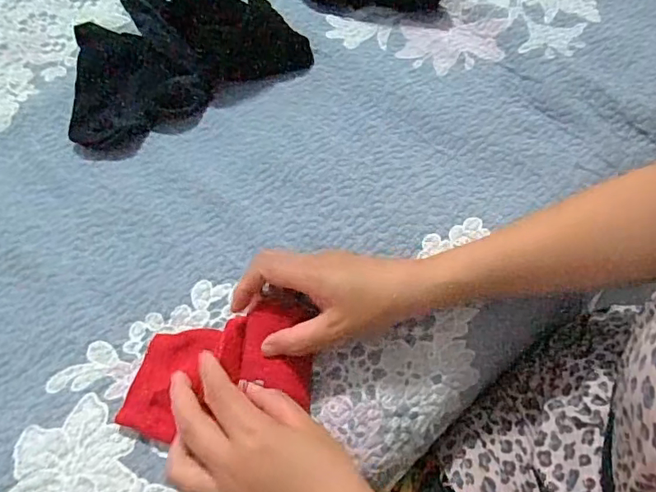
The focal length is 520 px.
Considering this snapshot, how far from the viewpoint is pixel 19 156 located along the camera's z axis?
18.89 inches

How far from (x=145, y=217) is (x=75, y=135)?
0.360 ft

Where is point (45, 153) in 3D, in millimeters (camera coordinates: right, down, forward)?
(-248, -83, 479)

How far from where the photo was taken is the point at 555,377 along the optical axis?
0.416 metres

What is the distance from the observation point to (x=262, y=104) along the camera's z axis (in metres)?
0.489

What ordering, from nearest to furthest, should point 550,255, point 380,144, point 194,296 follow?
1. point 550,255
2. point 194,296
3. point 380,144

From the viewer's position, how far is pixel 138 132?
48.4cm

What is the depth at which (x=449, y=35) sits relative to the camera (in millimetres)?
505

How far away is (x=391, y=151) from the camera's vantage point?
456 mm

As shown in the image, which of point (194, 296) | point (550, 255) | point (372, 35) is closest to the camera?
point (550, 255)

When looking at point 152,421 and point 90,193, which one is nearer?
point 152,421

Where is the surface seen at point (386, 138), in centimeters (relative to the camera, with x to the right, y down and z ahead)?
(5.4, -9.7, 46.1)

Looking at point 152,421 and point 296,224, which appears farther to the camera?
point 296,224

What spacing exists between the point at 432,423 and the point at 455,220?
0.154m

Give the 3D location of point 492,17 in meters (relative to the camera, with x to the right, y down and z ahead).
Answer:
(0.164, -0.227, 0.493)

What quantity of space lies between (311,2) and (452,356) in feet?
1.273

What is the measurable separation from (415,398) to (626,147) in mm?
284

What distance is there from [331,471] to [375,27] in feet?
1.378

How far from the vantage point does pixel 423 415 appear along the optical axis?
374 mm

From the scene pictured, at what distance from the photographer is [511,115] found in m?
0.451

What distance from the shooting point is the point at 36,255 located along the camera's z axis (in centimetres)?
43.5

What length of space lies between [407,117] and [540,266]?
19.1 cm
